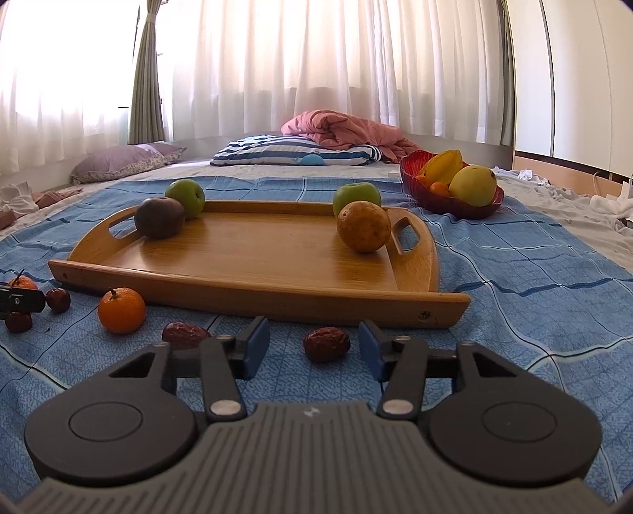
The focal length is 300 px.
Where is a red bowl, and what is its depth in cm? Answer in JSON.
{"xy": [451, 206], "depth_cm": 44.8}
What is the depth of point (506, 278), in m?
0.25
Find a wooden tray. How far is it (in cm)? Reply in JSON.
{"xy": [257, 292], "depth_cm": 18.4}
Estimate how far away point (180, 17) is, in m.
1.30
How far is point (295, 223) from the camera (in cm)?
37.0
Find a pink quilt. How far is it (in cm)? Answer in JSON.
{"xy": [340, 129], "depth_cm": 110.4}
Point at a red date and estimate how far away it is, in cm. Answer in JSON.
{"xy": [326, 344], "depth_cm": 15.2}
